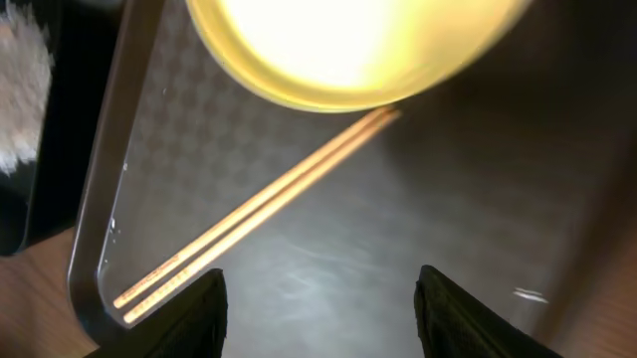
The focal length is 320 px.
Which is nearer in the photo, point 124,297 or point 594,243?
point 594,243

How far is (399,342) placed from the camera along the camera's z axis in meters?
0.19

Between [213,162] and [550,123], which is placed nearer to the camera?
[550,123]

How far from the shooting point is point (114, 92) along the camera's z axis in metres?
0.21

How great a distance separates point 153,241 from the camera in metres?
0.23

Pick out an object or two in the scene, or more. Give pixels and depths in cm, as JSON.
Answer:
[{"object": "yellow plate", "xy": [347, 40], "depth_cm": 17.8}]

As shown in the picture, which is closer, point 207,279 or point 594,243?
point 207,279

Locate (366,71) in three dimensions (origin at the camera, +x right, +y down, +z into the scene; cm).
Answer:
(2.8, -5.8, 17.6)

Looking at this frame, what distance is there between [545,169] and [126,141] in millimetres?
258

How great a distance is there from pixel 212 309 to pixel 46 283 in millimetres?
279

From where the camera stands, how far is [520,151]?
0.16 meters

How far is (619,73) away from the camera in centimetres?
14.9

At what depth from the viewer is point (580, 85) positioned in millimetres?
153

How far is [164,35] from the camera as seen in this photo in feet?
0.69

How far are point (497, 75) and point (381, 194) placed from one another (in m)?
0.09

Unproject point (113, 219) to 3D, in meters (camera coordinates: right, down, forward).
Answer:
(-0.150, 0.031, 0.238)

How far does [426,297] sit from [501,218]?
0.11 m

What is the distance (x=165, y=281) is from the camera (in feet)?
0.76
